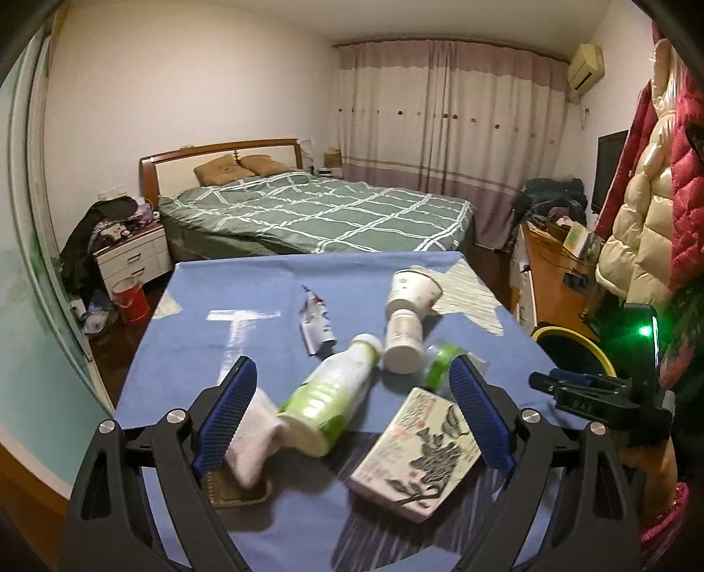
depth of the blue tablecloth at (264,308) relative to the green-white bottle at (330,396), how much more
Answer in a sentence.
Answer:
The blue tablecloth at (264,308) is more remote from the camera than the green-white bottle at (330,396) by 0.19 metres.
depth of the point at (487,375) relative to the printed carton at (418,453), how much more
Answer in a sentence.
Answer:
The point at (487,375) is more remote from the camera than the printed carton at (418,453) by 0.12 metres.
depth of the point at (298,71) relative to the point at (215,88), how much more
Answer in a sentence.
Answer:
The point at (298,71) is more remote from the camera than the point at (215,88) by 0.66 metres.
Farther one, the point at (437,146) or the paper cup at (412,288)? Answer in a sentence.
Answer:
Ranking the point at (437,146) and the paper cup at (412,288) by depth, the farther comes out as the point at (437,146).
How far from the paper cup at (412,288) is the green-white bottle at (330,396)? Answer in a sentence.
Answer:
Going straight from the green-white bottle at (330,396) to the paper cup at (412,288) covers 0.22 metres.
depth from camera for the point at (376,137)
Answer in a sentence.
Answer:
Looking through the camera, the point at (376,137) is about 3.01 metres away.
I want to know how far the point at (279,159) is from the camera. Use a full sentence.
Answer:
The distance between the camera and the point at (279,159) comes out to 2.73 metres.
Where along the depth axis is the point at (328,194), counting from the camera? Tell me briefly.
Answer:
The depth at the point at (328,194) is 1.99 metres.
